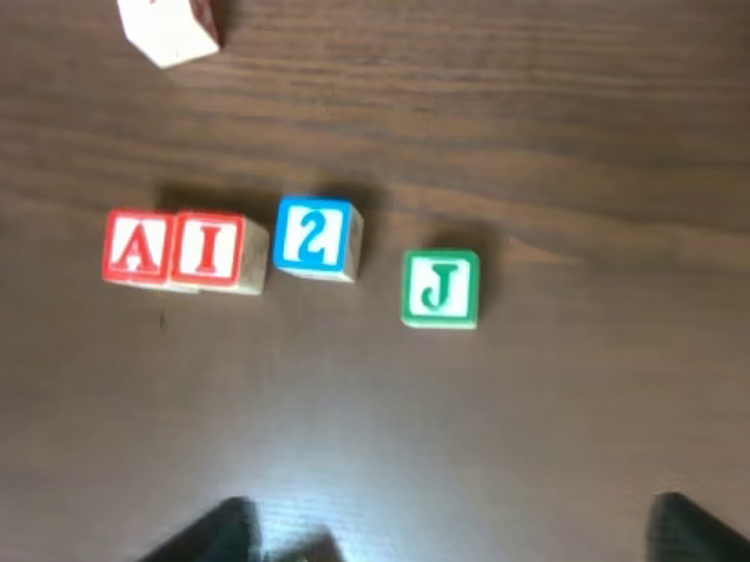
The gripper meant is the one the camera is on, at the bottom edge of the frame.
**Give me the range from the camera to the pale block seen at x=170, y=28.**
25.4cm

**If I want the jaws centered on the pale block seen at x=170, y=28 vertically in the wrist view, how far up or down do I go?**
8.3cm up

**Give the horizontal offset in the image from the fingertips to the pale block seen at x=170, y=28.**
12.1cm left

